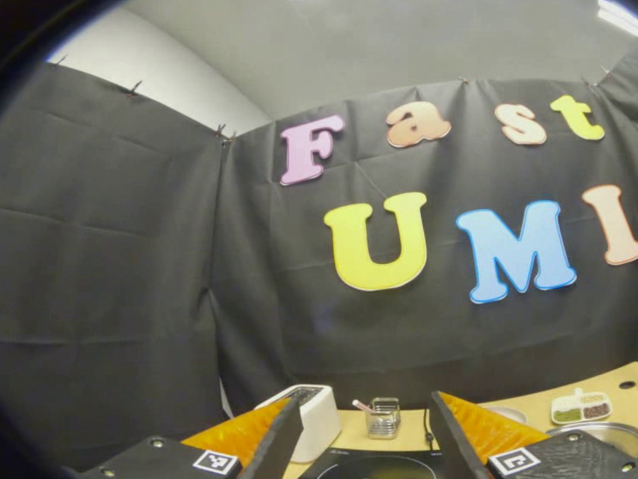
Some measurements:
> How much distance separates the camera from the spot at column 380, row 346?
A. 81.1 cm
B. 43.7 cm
A.
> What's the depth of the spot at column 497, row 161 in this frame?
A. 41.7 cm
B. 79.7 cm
B.
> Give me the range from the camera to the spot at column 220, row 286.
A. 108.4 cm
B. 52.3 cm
A.
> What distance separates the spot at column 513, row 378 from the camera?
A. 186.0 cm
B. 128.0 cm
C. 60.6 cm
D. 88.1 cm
C.
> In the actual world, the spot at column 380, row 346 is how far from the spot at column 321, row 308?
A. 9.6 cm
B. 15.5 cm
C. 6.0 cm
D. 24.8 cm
D.
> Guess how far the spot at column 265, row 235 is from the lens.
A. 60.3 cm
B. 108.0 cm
B.
